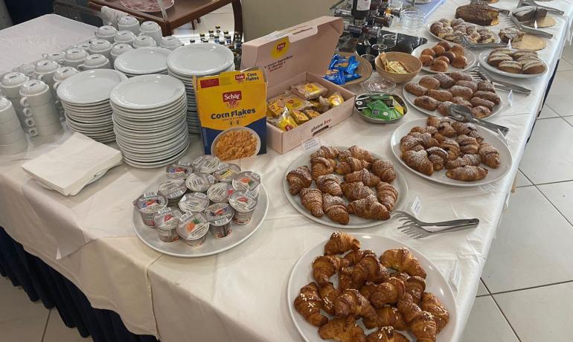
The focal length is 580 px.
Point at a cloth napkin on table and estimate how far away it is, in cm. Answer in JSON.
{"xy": [72, 164], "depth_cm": 152.9}
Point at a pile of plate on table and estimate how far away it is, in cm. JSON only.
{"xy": [150, 120], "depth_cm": 151.8}
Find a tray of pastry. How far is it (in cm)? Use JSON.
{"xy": [344, 186], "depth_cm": 153.1}
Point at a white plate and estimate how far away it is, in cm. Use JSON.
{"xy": [210, 240], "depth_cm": 137.1}
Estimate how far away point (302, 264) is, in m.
1.327
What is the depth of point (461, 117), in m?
1.825
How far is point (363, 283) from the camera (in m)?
1.299
